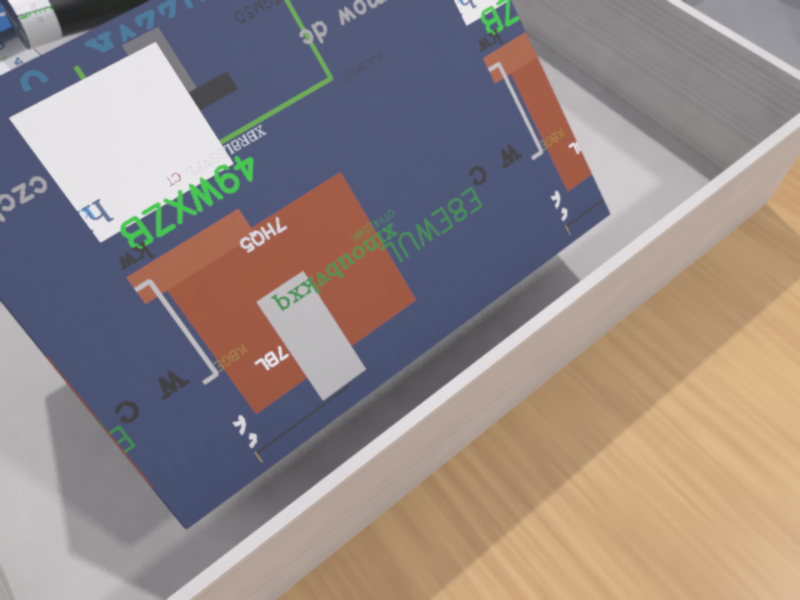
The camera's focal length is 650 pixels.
From the camera, how far is the point at (x=570, y=285) in centimeters? 32.5 centimeters
The point at (x=614, y=201) or the point at (x=290, y=461): which one is nearer the camera? the point at (x=290, y=461)
Tell me the distance from the viewpoint to the point at (x=769, y=40). (in centimeters) 157.8 centimeters
Please tell me whether the point at (x=793, y=49) or the point at (x=472, y=335) is farther from the camera. the point at (x=793, y=49)
